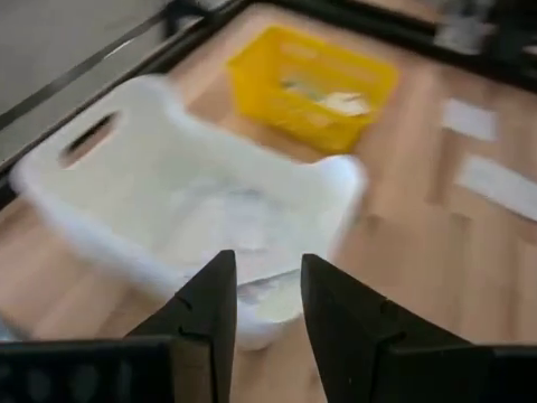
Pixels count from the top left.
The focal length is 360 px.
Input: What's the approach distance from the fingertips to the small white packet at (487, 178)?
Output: The axial distance from the jaws to the small white packet at (487, 178) is 0.262 m.
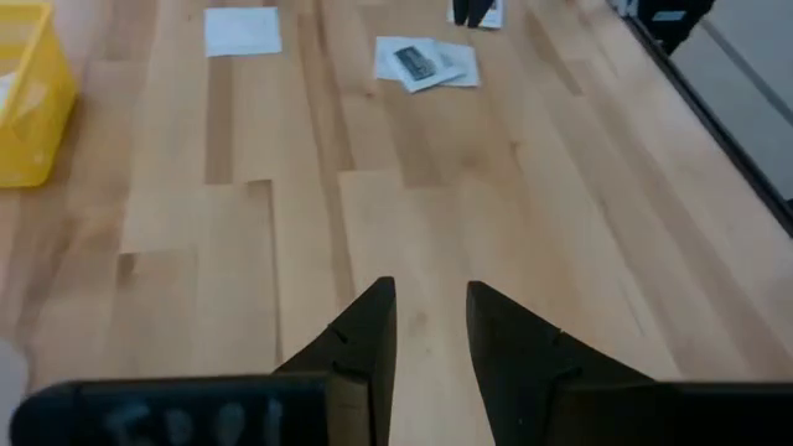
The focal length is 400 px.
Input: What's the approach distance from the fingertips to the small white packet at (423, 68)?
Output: The axial distance from the jaws to the small white packet at (423, 68) is 0.265 m.
